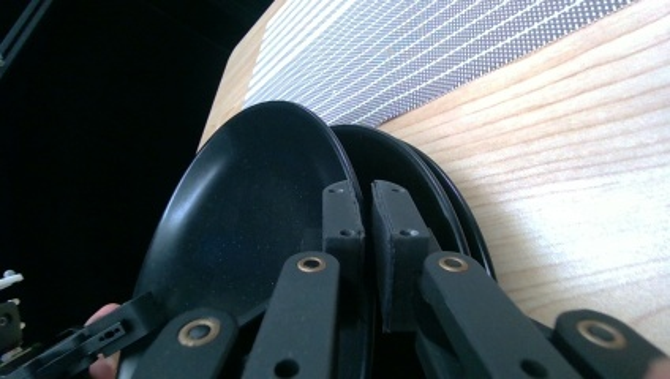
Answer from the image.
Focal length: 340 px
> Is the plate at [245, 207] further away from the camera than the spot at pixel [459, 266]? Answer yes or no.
yes
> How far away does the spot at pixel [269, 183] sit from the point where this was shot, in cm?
around 19.1 centimeters
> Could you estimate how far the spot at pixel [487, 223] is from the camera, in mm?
around 136 millimeters
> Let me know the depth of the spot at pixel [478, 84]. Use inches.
around 6.5 inches
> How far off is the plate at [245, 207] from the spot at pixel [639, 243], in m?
around 0.175 meters
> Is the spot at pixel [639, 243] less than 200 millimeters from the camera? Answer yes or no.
yes
